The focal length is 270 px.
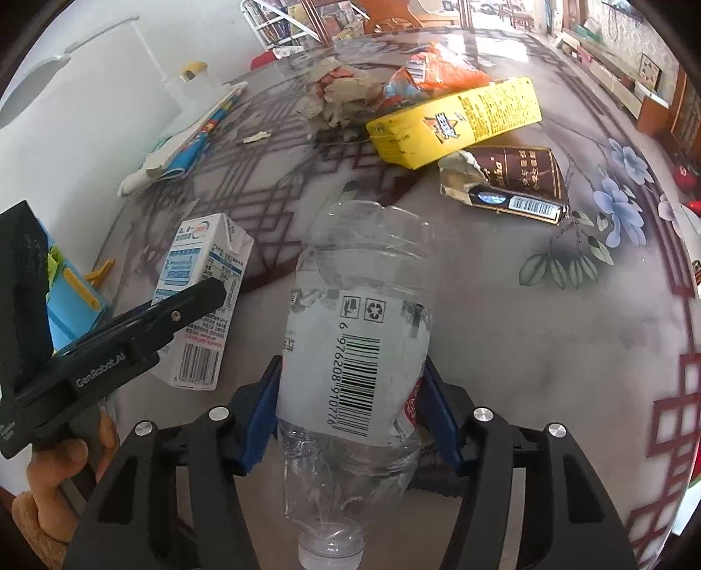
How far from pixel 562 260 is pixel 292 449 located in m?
0.17

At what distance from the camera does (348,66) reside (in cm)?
18.1

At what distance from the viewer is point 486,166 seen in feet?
0.47

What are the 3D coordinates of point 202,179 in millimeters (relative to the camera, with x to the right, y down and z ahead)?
(-195, -154, 292)

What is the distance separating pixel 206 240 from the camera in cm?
14.7

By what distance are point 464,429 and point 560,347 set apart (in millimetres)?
86

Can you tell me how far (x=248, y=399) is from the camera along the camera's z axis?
0.276 feet

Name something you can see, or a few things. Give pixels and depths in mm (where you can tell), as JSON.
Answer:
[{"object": "carton", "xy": [199, 348], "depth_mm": 142}, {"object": "yellow box", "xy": [456, 121], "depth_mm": 135}, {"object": "torn brown pack", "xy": [513, 184], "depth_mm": 137}, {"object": "crushed clear plastic bottle", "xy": [355, 307]}]

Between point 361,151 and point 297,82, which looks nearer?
point 361,151

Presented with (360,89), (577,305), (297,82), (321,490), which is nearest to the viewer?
(321,490)

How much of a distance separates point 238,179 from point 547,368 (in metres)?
0.31

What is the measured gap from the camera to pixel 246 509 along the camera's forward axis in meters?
0.12

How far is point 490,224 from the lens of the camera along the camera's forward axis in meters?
0.15

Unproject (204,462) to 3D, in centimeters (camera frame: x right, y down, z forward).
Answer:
(-3.8, 4.3, 5.2)

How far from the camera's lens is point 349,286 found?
0.09 metres

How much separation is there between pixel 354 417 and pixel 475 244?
0.12 m

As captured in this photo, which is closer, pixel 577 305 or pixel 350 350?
pixel 350 350

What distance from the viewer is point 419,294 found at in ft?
0.31
